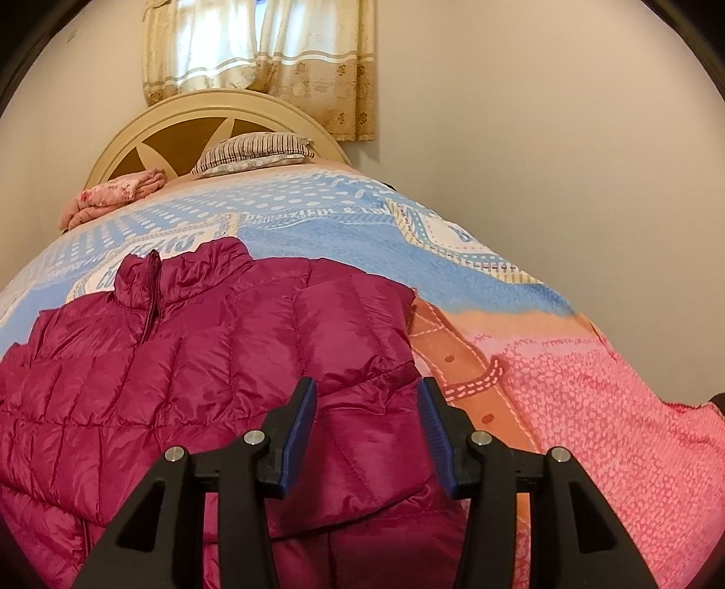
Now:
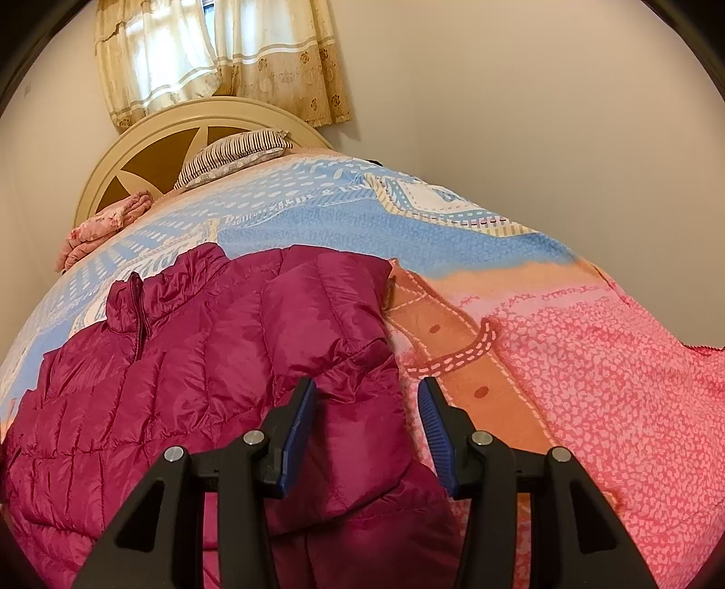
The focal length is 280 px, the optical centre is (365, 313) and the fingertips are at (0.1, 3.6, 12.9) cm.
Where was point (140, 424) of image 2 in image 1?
[152, 407]
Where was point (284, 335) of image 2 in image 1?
[322, 344]
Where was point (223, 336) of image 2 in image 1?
[252, 334]
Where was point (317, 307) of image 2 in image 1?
[356, 323]
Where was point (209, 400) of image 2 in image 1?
[234, 394]
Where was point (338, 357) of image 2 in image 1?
[373, 372]
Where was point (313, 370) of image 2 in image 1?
[348, 381]
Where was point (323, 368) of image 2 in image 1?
[358, 380]
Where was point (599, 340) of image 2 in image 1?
[588, 387]
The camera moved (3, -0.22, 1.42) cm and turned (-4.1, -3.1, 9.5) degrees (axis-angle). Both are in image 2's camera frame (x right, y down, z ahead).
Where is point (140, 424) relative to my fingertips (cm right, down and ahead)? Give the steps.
Match in image 1: (152, 407)
Lens distortion: too large to triangulate
Depth ≈ 12.5 cm
Right of the camera ≈ -14.5 cm
Down from the camera ≈ 7.1 cm
Offset = (right, down, depth) - fingertips = (-14.5, 7.1, 12.5) - (0.1, 3.6, 12.9) = (-14.6, 3.5, -0.4) cm
Would the fingertips close on that exact spot? no
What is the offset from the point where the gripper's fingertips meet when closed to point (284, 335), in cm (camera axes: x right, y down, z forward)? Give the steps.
Match in image 1: (322, 344)
Lens distortion: small
Without the rotation = (322, 344) rotated by (4.1, 3.1, -9.5) degrees = (342, 329)
Parallax in x = 342 - 284 = 58 px
Pixels from centre = 342 - 365 = -23 px
Depth = (focal length * move right - pixels from centre * move ahead) / parallax = (280 * 3 - (-23) * 1.42) / 58 = (840 - (-32.66)) / 58 = 872.66 / 58 = 15.0 cm
Right of the camera = (x - centre x) * depth / focal length = (284 - 365) * 15.0 / 280 = -4.3 cm
Down from the camera = (y - centre y) * depth / focal length = (335 - 313) * 15.0 / 280 = 1.2 cm
Offset = (right, down, depth) - fingertips = (-4.3, 1.2, 15.0) - (0.1, 3.6, 12.9) = (-4.4, -2.4, 2.1) cm
Would the fingertips close on that exact spot? no
